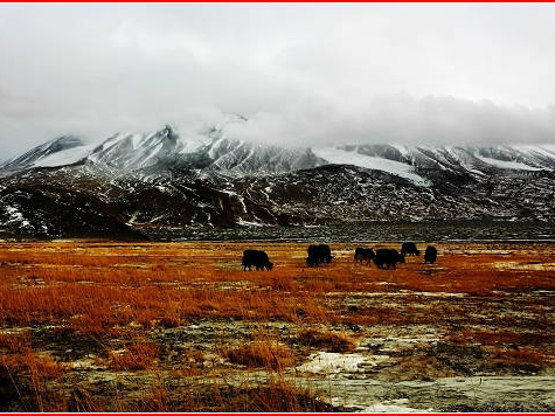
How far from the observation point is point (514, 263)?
163 feet

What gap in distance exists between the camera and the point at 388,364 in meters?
11.4

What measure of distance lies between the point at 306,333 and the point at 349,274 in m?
23.1

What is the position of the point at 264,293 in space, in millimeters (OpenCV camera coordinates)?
(-603, 3883, 23617)

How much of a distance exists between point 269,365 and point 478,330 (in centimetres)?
782

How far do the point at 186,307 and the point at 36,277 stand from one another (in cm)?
1620

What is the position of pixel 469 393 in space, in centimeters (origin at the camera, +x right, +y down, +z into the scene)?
(328, 320, 930)

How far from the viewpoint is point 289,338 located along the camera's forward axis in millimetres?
13837

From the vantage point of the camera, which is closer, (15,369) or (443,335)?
(15,369)

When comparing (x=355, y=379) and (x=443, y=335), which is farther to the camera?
(x=443, y=335)

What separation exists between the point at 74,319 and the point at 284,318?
6.61m

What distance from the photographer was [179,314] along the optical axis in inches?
676

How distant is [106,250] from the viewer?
74.5m

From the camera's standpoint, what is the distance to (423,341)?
45.1 feet

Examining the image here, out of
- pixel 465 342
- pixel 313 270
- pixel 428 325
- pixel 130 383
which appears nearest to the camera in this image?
pixel 130 383

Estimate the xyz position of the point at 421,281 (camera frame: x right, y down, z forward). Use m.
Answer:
(8.58, 4.40, 32.19)

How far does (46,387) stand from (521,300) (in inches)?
804

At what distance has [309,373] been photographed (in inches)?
411

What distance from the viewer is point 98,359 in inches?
441

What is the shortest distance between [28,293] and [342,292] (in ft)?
46.7

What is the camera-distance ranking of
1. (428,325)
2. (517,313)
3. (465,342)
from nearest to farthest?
(465,342) → (428,325) → (517,313)

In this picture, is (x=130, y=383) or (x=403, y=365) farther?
(x=403, y=365)

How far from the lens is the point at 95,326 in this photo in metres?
14.3
